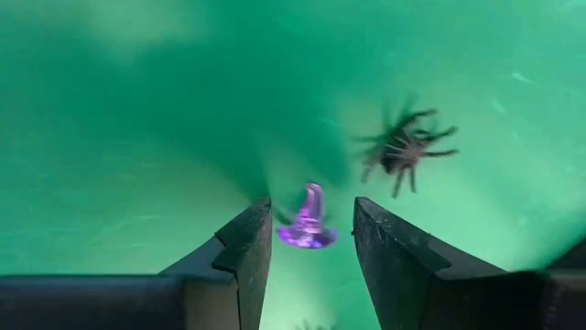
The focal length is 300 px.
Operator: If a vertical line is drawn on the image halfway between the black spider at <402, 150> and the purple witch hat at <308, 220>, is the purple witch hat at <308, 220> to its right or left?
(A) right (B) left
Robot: B
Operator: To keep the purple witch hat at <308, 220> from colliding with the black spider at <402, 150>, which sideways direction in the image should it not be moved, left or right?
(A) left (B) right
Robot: B
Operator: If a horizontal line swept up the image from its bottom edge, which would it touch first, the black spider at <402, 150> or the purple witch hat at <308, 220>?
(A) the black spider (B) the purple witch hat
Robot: B
